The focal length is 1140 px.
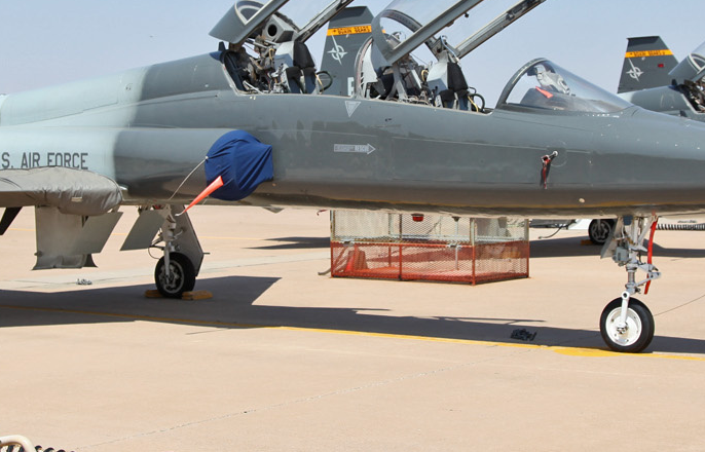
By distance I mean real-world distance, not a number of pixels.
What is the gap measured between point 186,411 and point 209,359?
2.04 metres

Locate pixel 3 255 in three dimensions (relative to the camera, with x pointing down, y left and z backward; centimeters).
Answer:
(52, 628, -2073)

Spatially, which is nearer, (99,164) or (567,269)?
(99,164)

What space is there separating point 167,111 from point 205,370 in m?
4.06

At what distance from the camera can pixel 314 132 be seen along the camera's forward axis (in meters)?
10.9

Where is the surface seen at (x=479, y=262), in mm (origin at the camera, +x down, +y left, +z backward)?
(518, -1829, -16528)

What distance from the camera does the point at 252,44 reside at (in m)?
11.9

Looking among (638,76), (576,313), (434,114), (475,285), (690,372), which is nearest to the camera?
(690,372)

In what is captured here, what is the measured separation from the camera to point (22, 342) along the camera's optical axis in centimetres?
1039

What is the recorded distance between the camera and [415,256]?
1673cm

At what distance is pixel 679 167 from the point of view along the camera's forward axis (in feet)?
29.9

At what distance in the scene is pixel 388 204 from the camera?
35.1 ft

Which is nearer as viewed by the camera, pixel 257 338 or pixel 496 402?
pixel 496 402

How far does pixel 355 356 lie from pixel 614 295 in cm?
539

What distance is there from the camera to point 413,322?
1172 cm

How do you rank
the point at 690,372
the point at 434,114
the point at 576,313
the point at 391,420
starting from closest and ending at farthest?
the point at 391,420 < the point at 690,372 < the point at 434,114 < the point at 576,313

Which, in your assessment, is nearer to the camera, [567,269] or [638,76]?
[567,269]

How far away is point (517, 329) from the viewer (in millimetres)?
10914

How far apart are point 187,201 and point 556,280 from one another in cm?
604

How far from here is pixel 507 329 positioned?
36.6ft

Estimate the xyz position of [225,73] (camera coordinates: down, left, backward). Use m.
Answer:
(-1.59, 1.32, -11.85)

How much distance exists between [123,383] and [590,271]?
33.4 feet

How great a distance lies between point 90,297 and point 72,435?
25.0 ft
